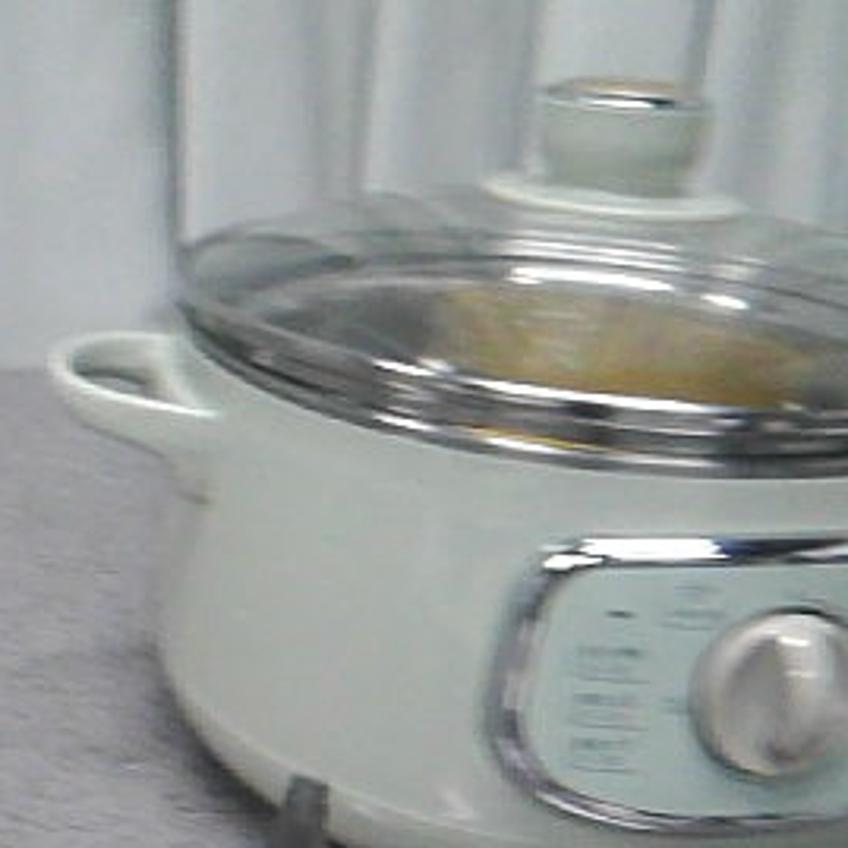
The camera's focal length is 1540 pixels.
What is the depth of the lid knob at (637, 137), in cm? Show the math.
Real size ≈ 4.2 cm
Opposite edges: (541, 125), (701, 145)
Size in pixels = √((701 - 541)² + (145 - 125)²) = 161 px
Depth = focal length · real size / size in pixels = 1540 · 4.2 / 161 = 40.2 cm
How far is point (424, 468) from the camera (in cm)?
35.1
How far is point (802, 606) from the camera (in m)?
0.34
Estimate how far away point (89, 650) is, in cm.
53.2
